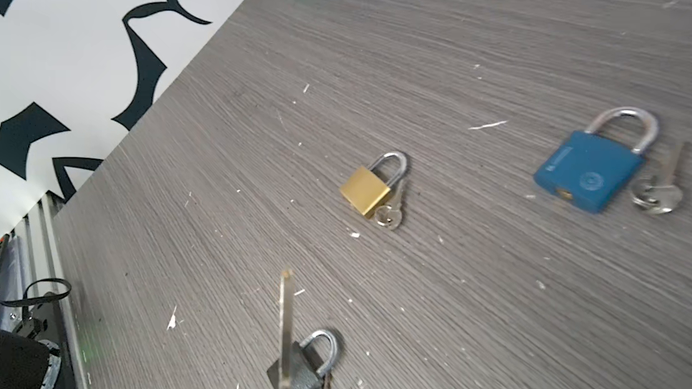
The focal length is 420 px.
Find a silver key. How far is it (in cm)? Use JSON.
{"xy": [657, 195], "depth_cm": 21.6}
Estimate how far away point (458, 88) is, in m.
0.323
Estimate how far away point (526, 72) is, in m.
0.298
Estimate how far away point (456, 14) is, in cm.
36.3
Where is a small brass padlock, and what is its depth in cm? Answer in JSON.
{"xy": [362, 190], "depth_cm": 31.5}
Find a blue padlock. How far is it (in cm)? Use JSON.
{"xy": [591, 167], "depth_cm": 23.1}
